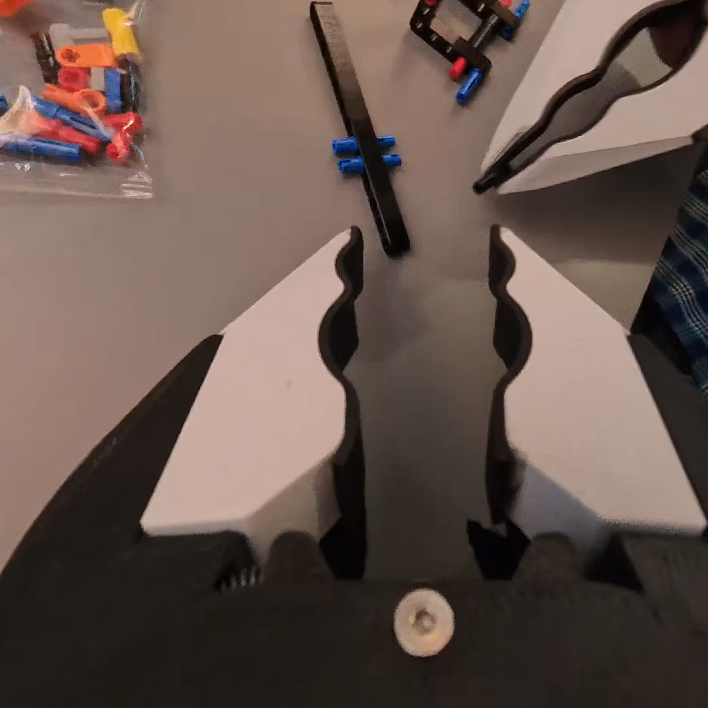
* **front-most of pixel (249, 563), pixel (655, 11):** pixel (249, 563)
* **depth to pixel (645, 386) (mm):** 76
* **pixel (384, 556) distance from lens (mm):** 164
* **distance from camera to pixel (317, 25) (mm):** 174
